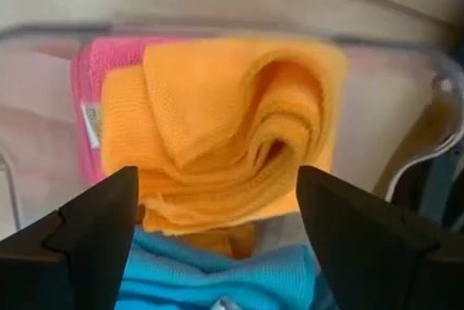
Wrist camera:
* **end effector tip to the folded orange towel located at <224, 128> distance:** 72 millimetres
